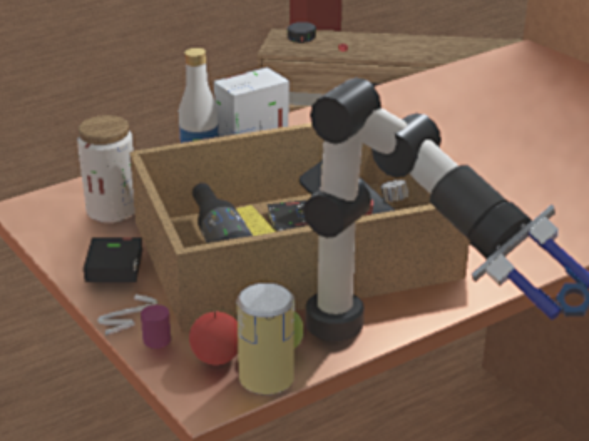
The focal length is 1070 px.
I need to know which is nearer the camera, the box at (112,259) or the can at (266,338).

It's the can.

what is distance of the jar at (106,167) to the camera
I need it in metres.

I'd estimate 1.57 metres.

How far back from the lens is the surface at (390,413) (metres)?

Estimated at 2.54 metres.

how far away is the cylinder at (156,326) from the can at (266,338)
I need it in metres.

roughly 0.18 metres

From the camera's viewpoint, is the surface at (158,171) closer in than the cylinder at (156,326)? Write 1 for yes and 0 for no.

0

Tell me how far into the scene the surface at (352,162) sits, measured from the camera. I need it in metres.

The camera is 1.26 metres from the surface at (352,162).

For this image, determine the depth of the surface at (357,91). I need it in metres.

Depth: 1.23 metres.

